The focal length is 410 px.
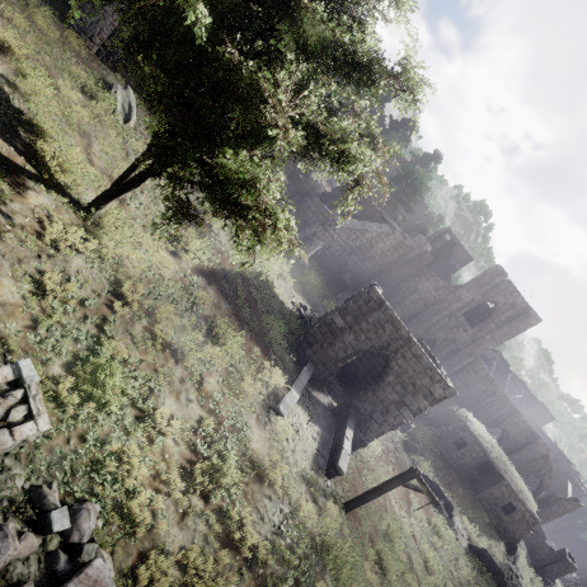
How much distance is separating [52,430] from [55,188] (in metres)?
7.14

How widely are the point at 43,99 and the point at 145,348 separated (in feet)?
29.9

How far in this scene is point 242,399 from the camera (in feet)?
43.2

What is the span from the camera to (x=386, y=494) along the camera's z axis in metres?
21.4

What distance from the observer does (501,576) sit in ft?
84.1

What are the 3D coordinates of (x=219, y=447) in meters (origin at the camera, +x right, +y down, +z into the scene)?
(-2.12, 4.35, 11.14)

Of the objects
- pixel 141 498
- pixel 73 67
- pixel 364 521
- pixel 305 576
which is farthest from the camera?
pixel 364 521

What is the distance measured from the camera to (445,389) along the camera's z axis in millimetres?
18919

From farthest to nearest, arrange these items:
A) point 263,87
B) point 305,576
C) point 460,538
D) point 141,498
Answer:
point 460,538, point 305,576, point 141,498, point 263,87

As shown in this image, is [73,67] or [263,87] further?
[73,67]

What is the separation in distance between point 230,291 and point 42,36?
39.4 ft

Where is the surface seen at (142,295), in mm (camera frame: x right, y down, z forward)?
(-4721, 77, 12256)

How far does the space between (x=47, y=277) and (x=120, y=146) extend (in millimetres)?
9128

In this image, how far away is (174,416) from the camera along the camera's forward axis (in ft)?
34.4

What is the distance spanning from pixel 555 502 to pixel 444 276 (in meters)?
28.2

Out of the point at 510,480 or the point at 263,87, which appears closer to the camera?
the point at 263,87

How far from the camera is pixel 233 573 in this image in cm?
944

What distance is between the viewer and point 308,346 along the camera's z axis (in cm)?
1997

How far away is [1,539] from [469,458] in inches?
1256

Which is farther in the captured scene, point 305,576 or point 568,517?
point 568,517

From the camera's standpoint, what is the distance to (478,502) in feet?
100

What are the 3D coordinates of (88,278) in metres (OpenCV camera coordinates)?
(-5.54, -0.38, 10.46)

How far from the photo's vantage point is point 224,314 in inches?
603
